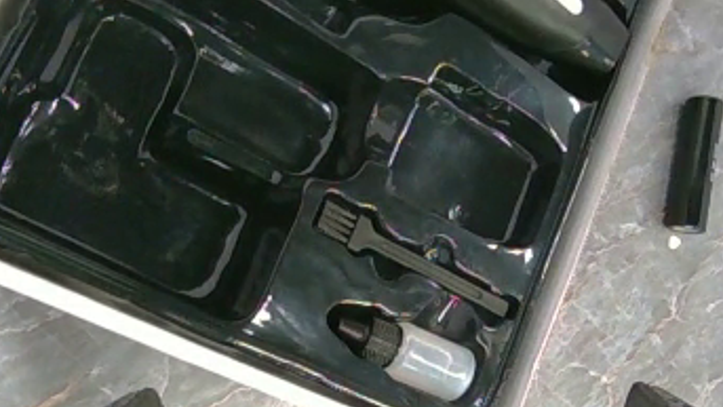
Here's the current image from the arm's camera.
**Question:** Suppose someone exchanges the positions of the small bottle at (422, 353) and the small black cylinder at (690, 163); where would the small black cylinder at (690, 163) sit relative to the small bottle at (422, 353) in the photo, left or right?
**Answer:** left

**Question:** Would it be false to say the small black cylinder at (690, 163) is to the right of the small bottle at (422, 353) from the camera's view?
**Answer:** no

